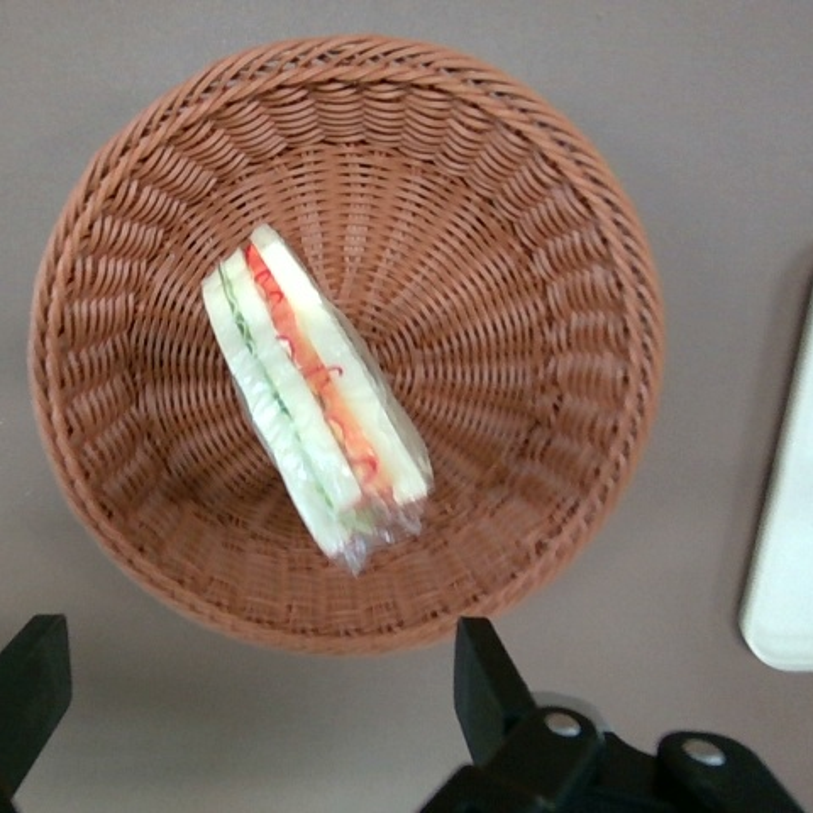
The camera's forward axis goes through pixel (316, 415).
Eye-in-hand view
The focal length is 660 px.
**Assuming the axes x right, y down, z forward, what is the location of the sandwich in cm relative to the camera?**
(-0.2, -0.7, 26.6)

